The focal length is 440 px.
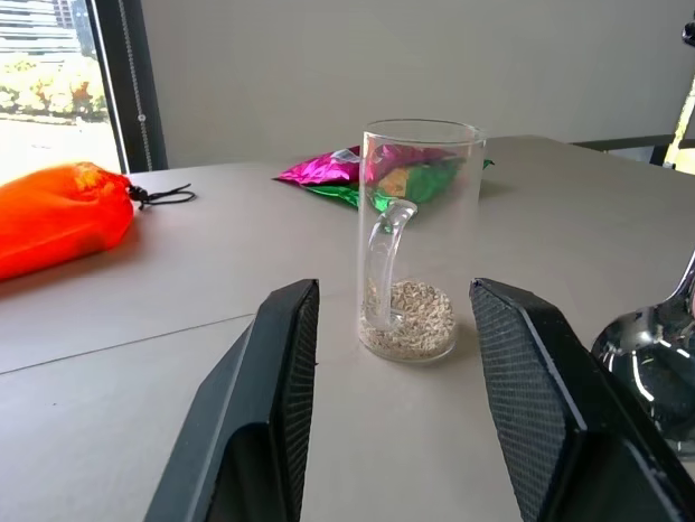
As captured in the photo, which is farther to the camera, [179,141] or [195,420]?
[179,141]

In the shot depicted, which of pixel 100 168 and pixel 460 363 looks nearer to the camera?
pixel 460 363

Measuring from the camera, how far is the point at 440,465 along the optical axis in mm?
181

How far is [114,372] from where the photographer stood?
23.2 cm

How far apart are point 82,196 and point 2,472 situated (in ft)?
0.808

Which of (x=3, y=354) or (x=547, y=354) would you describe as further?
(x=3, y=354)

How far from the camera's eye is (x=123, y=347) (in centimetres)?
25.2

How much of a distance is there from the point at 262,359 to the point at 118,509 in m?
0.142

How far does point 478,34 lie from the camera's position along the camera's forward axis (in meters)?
0.863

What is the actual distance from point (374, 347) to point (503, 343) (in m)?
0.178

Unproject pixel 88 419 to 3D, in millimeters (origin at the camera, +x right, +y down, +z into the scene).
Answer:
(-119, 73, 201)

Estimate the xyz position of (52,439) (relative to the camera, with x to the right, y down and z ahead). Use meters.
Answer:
(-0.129, 0.078, 0.190)

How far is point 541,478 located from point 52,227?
1.182 ft

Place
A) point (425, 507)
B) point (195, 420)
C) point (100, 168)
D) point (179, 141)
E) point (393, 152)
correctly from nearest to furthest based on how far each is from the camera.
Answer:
1. point (195, 420)
2. point (425, 507)
3. point (393, 152)
4. point (100, 168)
5. point (179, 141)

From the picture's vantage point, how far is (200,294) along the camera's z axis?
31.8 cm

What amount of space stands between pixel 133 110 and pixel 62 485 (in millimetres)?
713

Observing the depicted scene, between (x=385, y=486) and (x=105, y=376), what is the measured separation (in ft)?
0.508

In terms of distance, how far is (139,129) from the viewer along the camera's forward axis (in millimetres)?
754

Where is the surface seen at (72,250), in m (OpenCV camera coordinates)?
(-0.215, -0.008, 0.342)

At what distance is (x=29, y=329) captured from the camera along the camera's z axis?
267mm

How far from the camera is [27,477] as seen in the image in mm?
172

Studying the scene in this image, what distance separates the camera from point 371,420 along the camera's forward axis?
0.670 feet

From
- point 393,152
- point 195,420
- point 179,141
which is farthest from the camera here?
point 179,141
